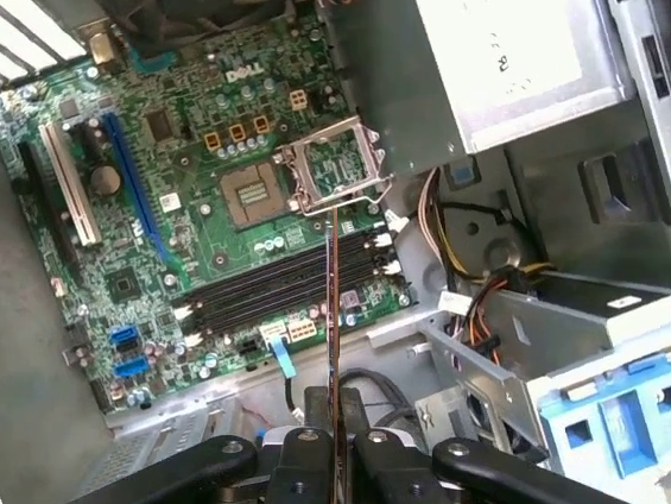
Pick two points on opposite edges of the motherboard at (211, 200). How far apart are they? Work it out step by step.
Physical size: about 24.9 cm
Endpoints: (42, 256), (375, 147)
Size in pixels = sqrt((375 - 42)^2 + (256 - 147)^2) = 350 px
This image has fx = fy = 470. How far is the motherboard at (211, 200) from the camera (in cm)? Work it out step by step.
Distance from the camera = focal length * physical size / size in pixels = 470 * 24.9 / 350 = 33.4 cm
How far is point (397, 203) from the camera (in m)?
0.359
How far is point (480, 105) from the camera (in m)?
0.204
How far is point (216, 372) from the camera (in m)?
0.349
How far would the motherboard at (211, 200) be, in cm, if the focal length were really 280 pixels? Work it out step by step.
Distance from the camera = focal length * physical size / size in pixels = 280 * 24.9 / 350 = 19.9 cm
